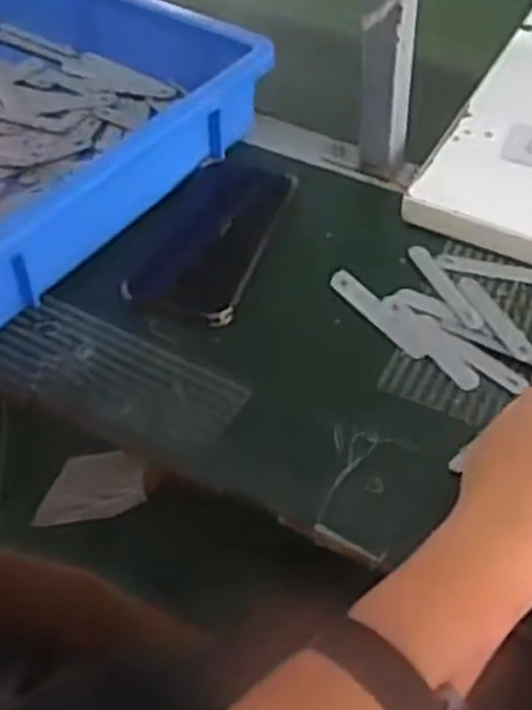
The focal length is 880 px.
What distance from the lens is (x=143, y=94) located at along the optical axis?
2.577 feet

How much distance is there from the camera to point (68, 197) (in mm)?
605

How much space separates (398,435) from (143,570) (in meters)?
0.928

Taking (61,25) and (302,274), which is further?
(61,25)

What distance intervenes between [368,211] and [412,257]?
0.201 feet

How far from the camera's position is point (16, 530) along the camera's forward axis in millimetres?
1393

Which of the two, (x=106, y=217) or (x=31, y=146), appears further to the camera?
(x=31, y=146)

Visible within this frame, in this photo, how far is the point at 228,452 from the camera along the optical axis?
0.549m

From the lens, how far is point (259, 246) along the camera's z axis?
65.9cm

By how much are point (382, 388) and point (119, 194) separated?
23.8 centimetres

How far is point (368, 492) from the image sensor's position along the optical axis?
0.524m

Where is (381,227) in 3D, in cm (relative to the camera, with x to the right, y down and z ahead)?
(9.1, -10.0, 67.3)

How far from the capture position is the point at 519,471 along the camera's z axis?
418mm

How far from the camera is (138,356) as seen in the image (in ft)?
1.975

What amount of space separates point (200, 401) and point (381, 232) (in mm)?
204

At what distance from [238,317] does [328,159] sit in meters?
0.195

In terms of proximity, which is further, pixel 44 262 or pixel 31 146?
pixel 31 146

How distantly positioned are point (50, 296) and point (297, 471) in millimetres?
226

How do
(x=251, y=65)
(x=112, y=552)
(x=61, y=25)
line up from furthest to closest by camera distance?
(x=112, y=552), (x=61, y=25), (x=251, y=65)

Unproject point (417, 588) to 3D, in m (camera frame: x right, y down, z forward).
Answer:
(0.069, 0.106, 0.398)

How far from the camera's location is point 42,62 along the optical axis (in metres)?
0.827

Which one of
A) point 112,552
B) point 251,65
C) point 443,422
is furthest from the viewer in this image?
point 112,552

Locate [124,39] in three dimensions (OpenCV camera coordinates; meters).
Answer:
(-0.129, -0.290, 0.816)
